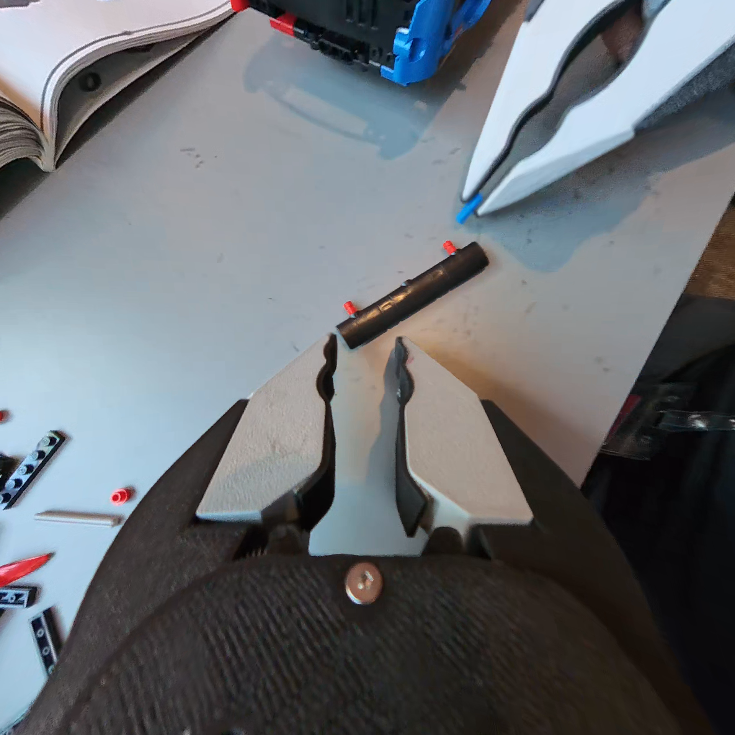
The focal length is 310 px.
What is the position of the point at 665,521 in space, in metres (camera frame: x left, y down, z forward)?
(-0.176, 0.092, 0.183)

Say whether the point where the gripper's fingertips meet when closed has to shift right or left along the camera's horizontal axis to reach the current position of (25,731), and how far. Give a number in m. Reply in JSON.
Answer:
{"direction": "left", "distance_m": 0.044}

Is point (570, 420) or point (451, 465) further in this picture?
point (570, 420)

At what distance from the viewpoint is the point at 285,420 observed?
0.284 ft

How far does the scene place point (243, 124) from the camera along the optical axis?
190 millimetres

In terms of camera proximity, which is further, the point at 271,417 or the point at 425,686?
the point at 271,417

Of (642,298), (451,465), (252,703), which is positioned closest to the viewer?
(252,703)

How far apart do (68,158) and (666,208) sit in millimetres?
352

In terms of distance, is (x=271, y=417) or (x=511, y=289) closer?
(x=271, y=417)

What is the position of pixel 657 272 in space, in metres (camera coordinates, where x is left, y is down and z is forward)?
(-0.156, -0.051, 0.166)

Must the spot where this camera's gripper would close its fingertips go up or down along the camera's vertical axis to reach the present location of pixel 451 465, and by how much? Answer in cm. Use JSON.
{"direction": "down", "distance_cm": 3.9}

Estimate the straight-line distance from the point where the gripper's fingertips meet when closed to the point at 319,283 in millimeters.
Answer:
45

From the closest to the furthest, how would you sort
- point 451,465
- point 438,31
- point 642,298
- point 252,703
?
point 252,703 → point 451,465 → point 438,31 → point 642,298

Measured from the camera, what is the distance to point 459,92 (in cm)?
19.0

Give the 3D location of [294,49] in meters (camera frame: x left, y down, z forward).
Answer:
(0.047, -0.206, 0.199)

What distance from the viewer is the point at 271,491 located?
0.068 meters

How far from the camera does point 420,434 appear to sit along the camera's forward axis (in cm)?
8.3

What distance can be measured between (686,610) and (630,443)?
91 mm

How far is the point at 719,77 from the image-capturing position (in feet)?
0.352

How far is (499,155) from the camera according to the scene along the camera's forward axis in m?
0.143

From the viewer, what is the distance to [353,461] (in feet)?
0.501

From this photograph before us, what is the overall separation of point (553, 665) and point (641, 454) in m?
0.228

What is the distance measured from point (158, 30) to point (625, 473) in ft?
1.333

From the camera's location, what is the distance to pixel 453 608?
0.154ft

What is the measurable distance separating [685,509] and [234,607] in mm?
242

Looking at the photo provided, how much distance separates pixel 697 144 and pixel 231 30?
0.975 ft

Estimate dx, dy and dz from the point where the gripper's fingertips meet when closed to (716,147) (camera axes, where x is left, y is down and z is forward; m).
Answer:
(-0.202, -0.112, 0.026)
